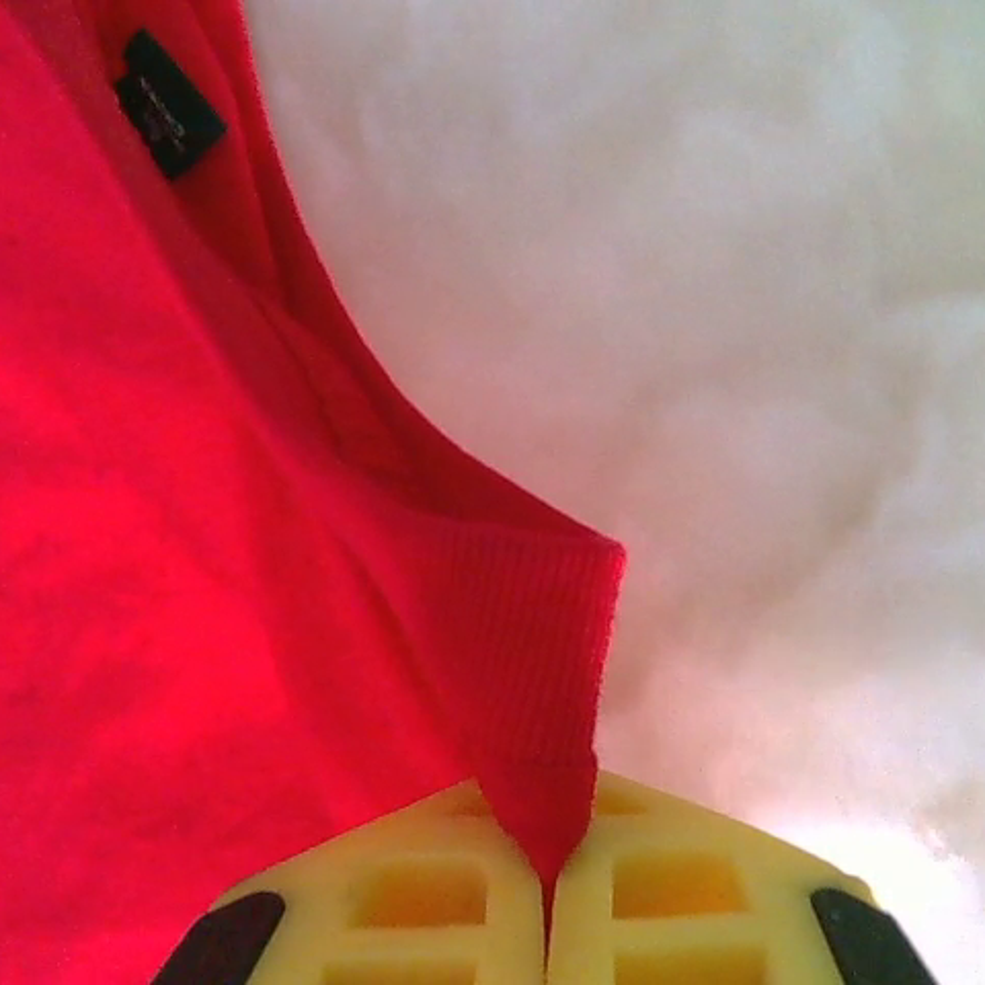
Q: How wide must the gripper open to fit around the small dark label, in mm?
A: About 12 millimetres.
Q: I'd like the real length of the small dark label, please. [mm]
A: 20 millimetres or so.
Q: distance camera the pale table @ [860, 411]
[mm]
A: 105 millimetres.
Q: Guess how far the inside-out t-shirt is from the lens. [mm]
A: Estimated at 147 millimetres.
